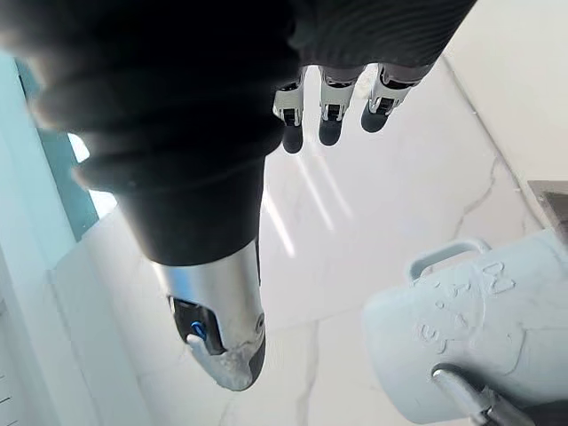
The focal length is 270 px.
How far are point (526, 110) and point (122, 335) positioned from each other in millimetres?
1129

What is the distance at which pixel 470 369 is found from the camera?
0.129 m

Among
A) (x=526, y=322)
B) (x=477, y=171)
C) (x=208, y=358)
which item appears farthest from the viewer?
(x=477, y=171)

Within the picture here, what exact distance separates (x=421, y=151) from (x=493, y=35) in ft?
0.876

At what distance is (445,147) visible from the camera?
1.816ft

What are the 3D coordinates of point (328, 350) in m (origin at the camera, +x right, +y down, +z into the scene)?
(0.123, 0.301, 0.641)

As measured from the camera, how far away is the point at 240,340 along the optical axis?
8.0cm

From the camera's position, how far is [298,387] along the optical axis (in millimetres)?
669

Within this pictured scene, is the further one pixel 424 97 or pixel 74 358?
pixel 74 358

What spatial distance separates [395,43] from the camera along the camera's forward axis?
0.304 feet

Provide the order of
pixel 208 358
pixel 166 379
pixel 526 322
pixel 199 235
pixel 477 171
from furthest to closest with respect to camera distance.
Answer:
1. pixel 166 379
2. pixel 477 171
3. pixel 526 322
4. pixel 208 358
5. pixel 199 235

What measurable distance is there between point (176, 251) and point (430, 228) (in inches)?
23.73

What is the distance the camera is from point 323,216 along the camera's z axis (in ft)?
2.154

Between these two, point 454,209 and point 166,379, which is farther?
point 166,379

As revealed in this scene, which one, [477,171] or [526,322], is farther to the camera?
[477,171]

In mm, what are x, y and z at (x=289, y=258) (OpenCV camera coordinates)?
(32, 89, 687)

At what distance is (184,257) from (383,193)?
603mm

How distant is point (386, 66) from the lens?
110mm

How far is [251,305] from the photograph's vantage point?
0.260 ft

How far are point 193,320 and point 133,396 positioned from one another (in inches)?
41.87

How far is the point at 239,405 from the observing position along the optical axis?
2.416 ft

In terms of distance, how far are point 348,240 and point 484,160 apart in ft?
1.011

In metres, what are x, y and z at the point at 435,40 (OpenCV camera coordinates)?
(0.053, -0.062, 0.089)
